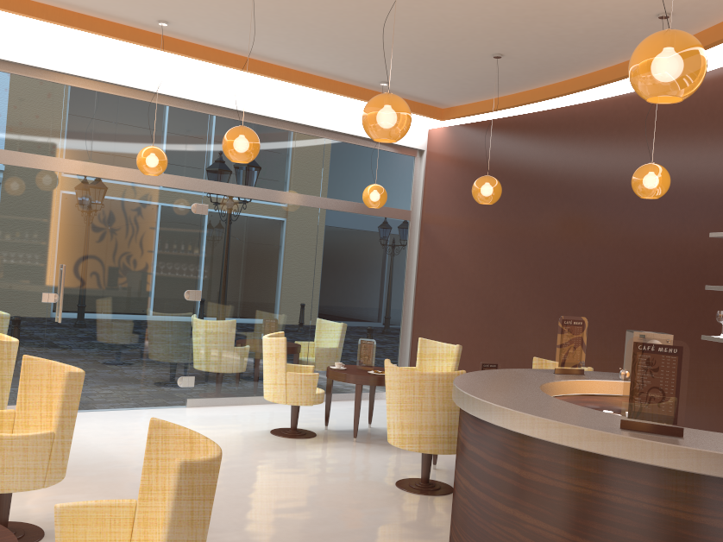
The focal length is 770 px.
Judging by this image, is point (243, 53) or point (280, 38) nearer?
point (280, 38)

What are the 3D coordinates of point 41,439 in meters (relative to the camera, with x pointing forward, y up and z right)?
(4.20, -0.94, -1.78)

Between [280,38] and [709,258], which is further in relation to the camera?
[280,38]

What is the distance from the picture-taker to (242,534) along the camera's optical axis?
4795 millimetres

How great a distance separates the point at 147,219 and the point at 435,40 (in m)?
3.64

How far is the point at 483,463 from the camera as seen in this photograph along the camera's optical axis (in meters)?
3.98

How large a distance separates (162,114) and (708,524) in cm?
701

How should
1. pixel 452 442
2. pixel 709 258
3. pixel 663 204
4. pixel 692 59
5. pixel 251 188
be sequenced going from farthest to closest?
pixel 251 188 > pixel 663 204 > pixel 709 258 > pixel 452 442 > pixel 692 59

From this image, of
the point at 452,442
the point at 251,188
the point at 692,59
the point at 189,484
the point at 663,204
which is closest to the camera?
the point at 189,484

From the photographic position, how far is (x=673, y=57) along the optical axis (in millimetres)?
3021

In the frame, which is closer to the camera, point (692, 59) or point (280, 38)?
point (692, 59)

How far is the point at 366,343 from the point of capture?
818 centimetres

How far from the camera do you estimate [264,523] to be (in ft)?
16.5

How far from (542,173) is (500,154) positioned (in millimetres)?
754

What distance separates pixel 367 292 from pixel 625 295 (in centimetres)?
360

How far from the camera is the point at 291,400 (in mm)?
7545

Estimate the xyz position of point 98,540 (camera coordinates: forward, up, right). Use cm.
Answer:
(310, -110, -108)

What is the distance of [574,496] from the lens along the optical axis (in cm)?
345

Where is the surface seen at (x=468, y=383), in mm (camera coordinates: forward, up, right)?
(4537, -666, 634)

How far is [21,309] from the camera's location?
7.64m

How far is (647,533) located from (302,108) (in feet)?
23.7

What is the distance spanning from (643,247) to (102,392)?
5.83 m

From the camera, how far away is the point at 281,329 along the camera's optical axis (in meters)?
9.54
